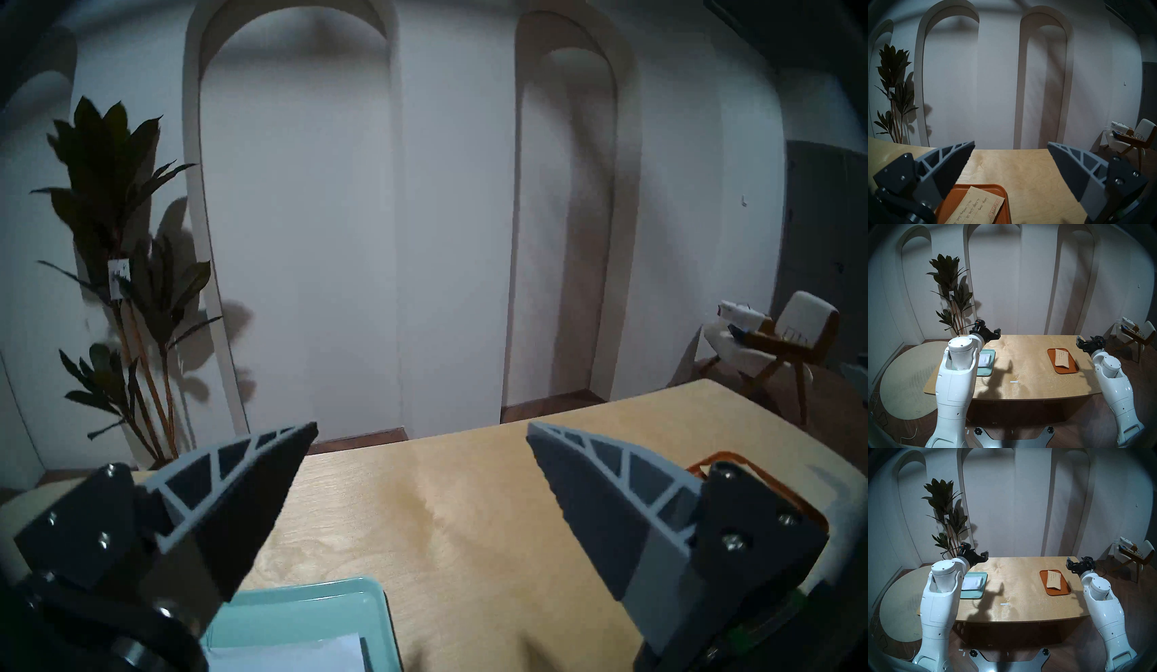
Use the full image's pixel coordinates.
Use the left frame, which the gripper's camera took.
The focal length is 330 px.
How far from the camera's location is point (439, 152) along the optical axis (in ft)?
4.263

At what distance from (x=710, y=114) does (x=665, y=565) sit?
2.858m

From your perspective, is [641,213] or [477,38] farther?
[641,213]

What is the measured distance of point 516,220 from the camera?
1.705 m

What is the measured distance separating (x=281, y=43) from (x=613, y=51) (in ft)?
5.702

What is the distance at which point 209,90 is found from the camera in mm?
1099

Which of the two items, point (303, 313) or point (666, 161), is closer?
point (303, 313)

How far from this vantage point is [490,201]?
142.2cm

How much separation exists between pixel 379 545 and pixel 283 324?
4.326ft

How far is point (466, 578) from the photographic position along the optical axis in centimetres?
31.6

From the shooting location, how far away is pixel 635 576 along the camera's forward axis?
0.060m

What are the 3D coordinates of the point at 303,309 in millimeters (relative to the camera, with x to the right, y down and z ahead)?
(-577, -113, 1492)

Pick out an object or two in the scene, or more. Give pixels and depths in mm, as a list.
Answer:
- green tray (357, 609): 280 mm

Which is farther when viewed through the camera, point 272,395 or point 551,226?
point 551,226

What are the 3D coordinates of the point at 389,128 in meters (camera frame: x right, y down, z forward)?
(-0.176, -0.893, 1.357)

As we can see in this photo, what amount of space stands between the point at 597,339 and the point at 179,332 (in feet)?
7.492

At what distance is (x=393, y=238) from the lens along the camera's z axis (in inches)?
59.31

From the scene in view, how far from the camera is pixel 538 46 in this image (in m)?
1.461
